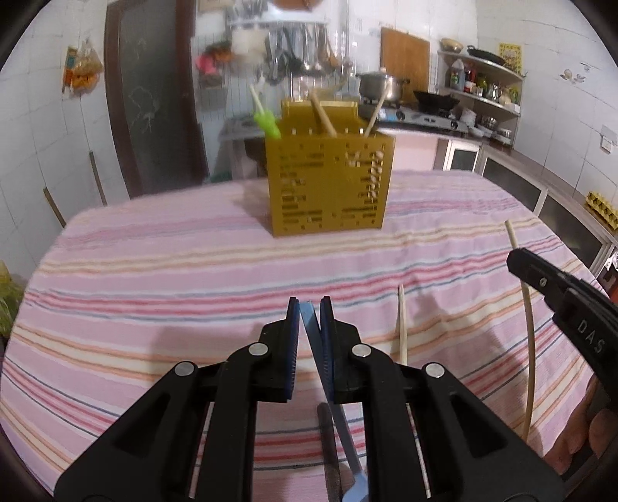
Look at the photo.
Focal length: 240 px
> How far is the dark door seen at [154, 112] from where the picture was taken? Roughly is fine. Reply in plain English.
The dark door seen at [154, 112] is at a depth of 1.11m.
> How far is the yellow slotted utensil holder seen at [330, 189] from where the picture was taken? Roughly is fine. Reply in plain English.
The yellow slotted utensil holder seen at [330, 189] is at a depth of 0.28m.
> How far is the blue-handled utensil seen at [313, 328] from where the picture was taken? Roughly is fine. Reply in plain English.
The blue-handled utensil seen at [313, 328] is at a depth of 0.11m.
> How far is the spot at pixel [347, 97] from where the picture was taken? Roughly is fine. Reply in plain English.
The spot at pixel [347, 97] is at a depth of 1.33m.
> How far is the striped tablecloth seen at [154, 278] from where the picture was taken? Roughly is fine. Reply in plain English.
The striped tablecloth seen at [154, 278] is at a depth of 0.24m.
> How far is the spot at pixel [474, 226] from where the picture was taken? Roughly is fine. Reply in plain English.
The spot at pixel [474, 226] is at a depth of 0.33m.
